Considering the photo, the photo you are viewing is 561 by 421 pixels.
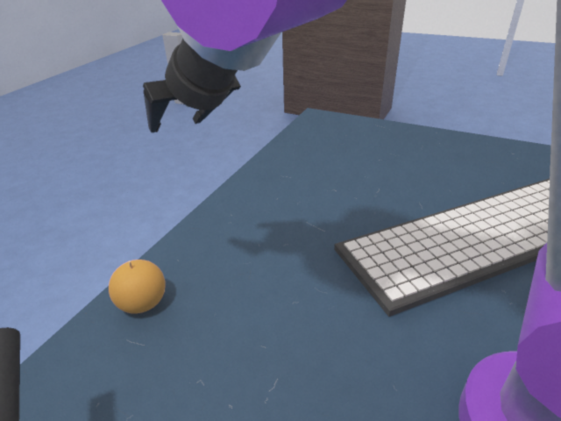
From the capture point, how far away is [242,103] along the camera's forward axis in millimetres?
2714

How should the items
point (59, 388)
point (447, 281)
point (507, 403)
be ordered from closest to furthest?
1. point (507, 403)
2. point (59, 388)
3. point (447, 281)

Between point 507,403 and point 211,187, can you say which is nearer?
point 507,403

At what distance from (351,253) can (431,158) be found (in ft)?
1.126

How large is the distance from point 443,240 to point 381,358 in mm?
205

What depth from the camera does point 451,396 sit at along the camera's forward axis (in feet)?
1.289

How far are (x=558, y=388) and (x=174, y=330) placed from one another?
363 mm

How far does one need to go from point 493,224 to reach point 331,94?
6.214 ft

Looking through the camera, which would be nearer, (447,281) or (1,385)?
(1,385)

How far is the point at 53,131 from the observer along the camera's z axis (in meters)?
2.427

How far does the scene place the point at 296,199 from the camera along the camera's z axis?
677 millimetres

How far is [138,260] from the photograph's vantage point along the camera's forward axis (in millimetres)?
481

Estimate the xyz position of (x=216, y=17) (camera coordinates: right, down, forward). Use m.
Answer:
(-0.037, -0.112, 0.238)

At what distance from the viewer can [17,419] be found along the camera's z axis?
0.261 m

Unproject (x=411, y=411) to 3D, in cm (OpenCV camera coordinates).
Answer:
(12.3, 18.8, 38.2)

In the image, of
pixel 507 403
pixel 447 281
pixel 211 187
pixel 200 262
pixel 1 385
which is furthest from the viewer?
pixel 211 187

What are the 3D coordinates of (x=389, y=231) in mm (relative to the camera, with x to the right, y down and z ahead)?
(154, 29, 575)

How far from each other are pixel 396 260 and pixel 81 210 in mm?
1567

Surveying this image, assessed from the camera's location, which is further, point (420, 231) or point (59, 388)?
point (420, 231)

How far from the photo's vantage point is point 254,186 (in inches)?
28.10

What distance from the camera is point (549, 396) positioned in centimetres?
26.6

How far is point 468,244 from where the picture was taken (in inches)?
21.67

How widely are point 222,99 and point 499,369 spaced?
0.352m
